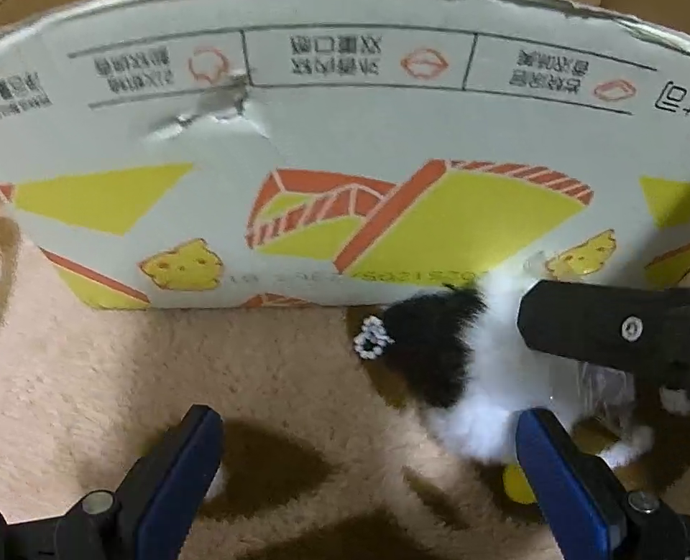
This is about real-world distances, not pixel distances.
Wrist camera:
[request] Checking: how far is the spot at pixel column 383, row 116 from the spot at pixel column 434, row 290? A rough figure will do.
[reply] Estimated: 73 mm.
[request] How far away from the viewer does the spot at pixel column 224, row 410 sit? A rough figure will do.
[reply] Close to 136 mm.
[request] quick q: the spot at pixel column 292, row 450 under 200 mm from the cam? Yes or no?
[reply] Yes.
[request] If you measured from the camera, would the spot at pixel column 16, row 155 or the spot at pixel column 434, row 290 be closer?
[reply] the spot at pixel column 16, row 155
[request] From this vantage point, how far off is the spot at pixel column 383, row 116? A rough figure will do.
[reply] 83 mm or so.
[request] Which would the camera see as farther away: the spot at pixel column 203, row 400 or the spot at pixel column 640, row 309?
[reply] That would be the spot at pixel column 203, row 400.
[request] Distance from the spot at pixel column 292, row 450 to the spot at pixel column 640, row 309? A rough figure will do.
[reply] Somewhere around 105 mm.
